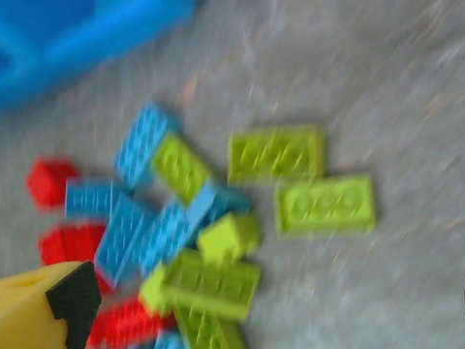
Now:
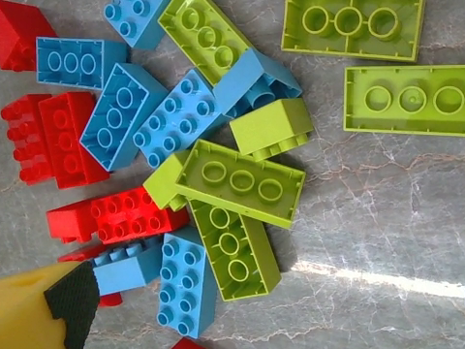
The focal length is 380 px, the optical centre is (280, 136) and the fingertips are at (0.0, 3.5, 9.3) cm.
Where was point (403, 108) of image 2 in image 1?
[317, 213]
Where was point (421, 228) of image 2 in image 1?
[351, 309]
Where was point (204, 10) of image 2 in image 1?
[181, 153]
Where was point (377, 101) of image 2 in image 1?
[301, 209]
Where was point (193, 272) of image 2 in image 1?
out of view
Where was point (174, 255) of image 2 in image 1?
out of view
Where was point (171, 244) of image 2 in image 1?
[161, 347]
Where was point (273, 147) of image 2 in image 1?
[232, 254]
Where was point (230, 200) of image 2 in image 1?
[203, 299]
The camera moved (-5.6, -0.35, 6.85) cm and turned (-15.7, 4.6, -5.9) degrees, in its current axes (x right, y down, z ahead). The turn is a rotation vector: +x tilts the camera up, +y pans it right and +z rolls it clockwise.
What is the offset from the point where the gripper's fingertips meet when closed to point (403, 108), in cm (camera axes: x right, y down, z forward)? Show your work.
Match in image 1: (317, 213)
Lens distortion: small
Without the rotation = (317, 213) rotated by (15.7, -4.6, 5.9) degrees = (283, 110)
Disparity in x = 283 - 403 = -120 px
Pixels from centre = 283 - 280 = 3 px
Depth = (focal length * move right - pixels from centre * move ahead) / disparity = (380 * (-5.6) - 3 * 6.85) / (-120) = (-2128 - 20.55) / (-120) = -2148.55 / (-120) = 17.9 cm
Right of the camera = (x - centre x) * depth / focal length = (403 - 280) * 17.9 / 380 = 5.8 cm
Down from the camera = (y - centre y) * depth / focal length = (108 - 136) * 17.9 / 380 = -1.3 cm
Offset = (right, down, depth) - fingertips = (5.8, -1.3, 17.9) - (0.0, 3.5, 9.3) = (5.8, -4.8, 8.6) cm
Between the fingers? no
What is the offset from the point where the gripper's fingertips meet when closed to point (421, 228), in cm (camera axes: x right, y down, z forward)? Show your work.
Match in image 1: (351, 309)
Lens distortion: small
Without the rotation = (351, 309) rotated by (15.7, -4.6, 5.9) degrees = (304, 198)
Disparity in x = 304 - 421 = -117 px
Pixels from centre = 304 - 280 = 24 px
Depth = (focal length * move right - pixels from centre * move ahead) / disparity = (380 * (-5.6) - 24 * 6.85) / (-117) = (-2128 - 164.4) / (-117) = -2292.4 / (-117) = 19.6 cm
Right of the camera = (x - centre x) * depth / focal length = (421 - 280) * 19.6 / 380 = 7.3 cm
Down from the camera = (y - centre y) * depth / focal length = (228 - 136) * 19.6 / 380 = 4.7 cm
Offset = (right, down, depth) - fingertips = (7.3, 4.7, 19.6) - (0.0, 3.5, 9.3) = (7.3, 1.2, 10.3) cm
Between the fingers? no
